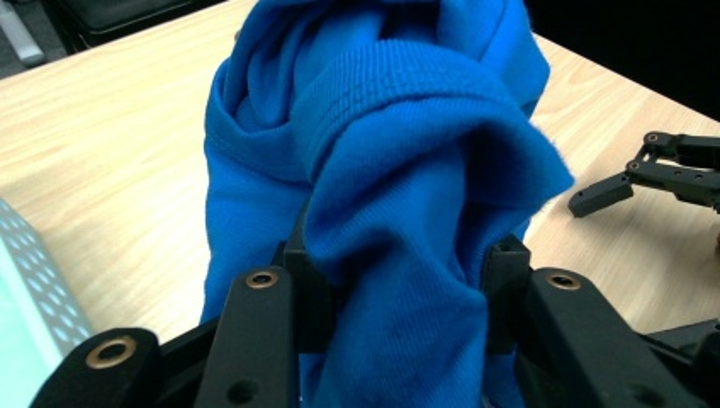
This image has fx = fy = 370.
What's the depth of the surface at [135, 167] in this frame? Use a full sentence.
The depth of the surface at [135, 167] is 0.276 metres.
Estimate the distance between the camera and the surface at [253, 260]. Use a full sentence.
From where the picture was taken, the surface at [253, 260] is about 0.092 metres away.
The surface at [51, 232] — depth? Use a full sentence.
In camera coordinates, the surface at [51, 232] has a depth of 0.240 metres.
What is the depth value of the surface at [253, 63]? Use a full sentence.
The image puts the surface at [253, 63] at a depth of 0.083 metres.
